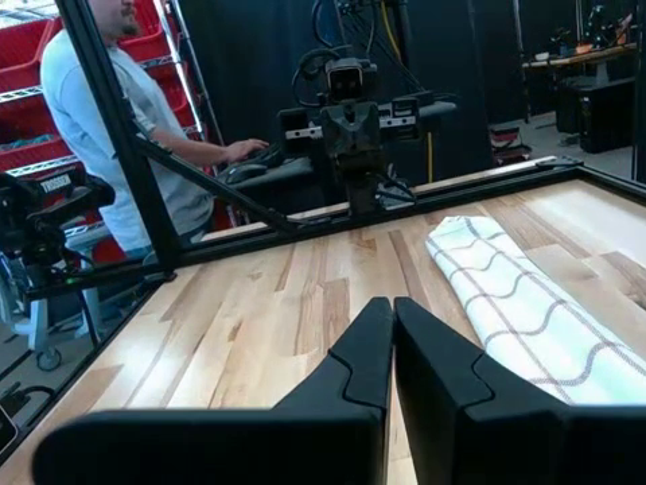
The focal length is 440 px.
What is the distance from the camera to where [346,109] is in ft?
1.861

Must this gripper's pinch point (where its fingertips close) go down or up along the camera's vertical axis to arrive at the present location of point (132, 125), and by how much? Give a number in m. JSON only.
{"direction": "up", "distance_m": 0.209}

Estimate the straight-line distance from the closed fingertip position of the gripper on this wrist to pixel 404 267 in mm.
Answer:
480

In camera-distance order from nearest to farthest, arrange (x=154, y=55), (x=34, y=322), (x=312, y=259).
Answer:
1. (x=312, y=259)
2. (x=34, y=322)
3. (x=154, y=55)

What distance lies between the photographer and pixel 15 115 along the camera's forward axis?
2.314 m

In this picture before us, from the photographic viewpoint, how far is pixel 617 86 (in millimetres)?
3697

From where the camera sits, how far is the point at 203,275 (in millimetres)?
757

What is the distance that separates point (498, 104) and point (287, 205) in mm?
3973

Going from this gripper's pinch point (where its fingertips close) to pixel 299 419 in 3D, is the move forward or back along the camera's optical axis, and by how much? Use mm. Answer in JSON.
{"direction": "back", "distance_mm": 73}

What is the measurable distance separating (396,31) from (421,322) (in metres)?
1.723

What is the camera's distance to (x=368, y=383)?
63mm

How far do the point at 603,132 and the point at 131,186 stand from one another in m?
4.343

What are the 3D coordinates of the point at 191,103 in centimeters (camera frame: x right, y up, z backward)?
(-66.5, 71.1, -226.6)

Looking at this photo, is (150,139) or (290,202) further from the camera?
(290,202)

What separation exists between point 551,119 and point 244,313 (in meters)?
4.987

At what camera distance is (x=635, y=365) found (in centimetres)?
27.0

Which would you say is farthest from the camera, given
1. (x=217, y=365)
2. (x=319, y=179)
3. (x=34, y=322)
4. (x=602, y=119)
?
(x=602, y=119)

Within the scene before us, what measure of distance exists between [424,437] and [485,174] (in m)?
0.859

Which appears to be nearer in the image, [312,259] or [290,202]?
[312,259]

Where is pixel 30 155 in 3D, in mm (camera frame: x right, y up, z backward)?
(-1464, 435, -2266)

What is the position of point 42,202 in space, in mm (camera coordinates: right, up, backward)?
(-503, 71, -812)

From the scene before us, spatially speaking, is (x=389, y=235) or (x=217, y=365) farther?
(x=389, y=235)

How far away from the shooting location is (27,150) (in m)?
2.256

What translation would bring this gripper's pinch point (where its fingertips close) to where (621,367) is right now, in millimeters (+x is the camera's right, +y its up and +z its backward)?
(179, -63, -164)

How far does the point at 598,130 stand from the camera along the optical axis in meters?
3.842

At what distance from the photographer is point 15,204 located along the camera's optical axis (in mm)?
785

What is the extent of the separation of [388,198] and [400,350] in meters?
0.744
